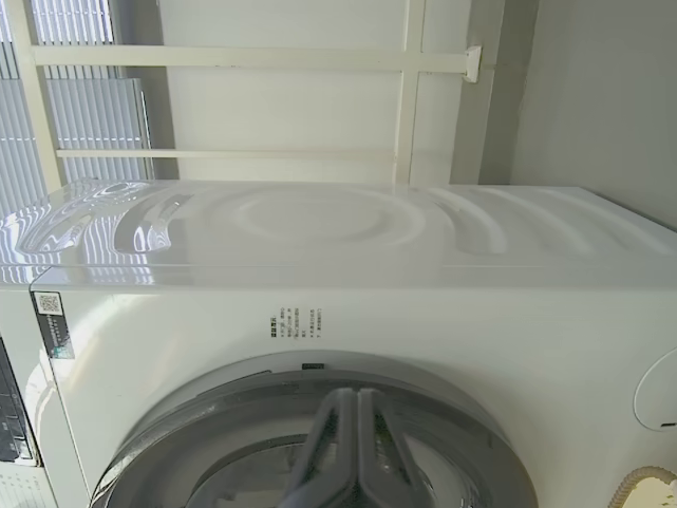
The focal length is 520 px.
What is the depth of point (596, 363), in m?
0.482
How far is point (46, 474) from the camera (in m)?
0.509
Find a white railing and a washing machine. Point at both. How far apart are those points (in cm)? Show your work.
White railing: at (405, 60), depth ≈ 108.0 cm
Washing machine: at (146, 322), depth ≈ 43.9 cm
Gap across the image ≈ 62.1 cm
Depth gap = 108.0 - 43.9 = 64.1 cm
Total distance = √(gap across the image² + depth gap²) = √(62.1² + 64.1²) = 89.2 cm
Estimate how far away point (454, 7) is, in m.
1.095
